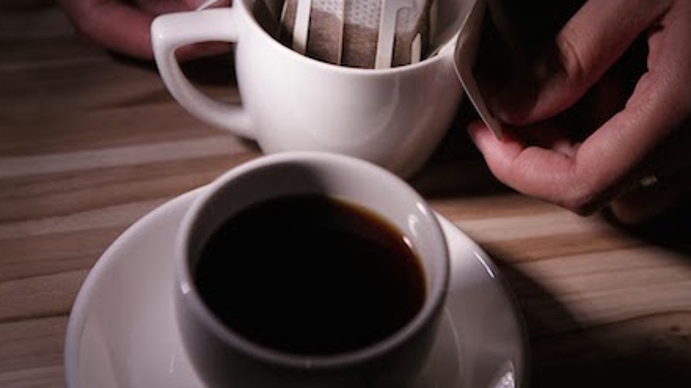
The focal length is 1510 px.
Figure out the length of the black coffee in cup at pixel (310, 275). Tell me briefly.
=> Approximately 7.3 cm.
Find the real distance, not the image one, between the black coffee in cup at pixel (310, 275) and the white ceramic mug at pixel (316, 85). Tell me briefly.
=> My estimate is 6.7 cm.
